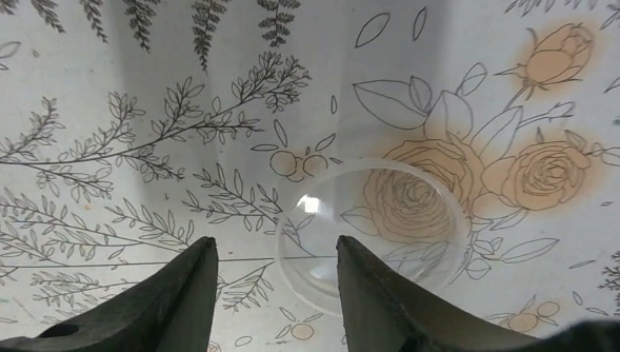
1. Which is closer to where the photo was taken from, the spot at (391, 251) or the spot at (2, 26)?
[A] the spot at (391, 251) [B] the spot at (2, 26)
[B] the spot at (2, 26)
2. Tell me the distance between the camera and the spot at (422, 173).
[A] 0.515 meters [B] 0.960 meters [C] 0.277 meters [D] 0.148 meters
[D] 0.148 meters
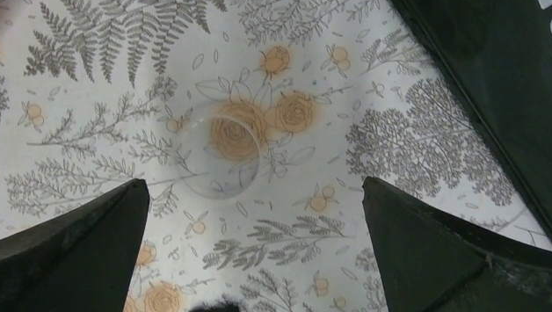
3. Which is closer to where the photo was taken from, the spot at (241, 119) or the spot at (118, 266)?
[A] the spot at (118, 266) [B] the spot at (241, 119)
[A] the spot at (118, 266)
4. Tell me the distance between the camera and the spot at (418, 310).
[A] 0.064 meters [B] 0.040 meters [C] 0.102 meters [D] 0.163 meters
[C] 0.102 meters
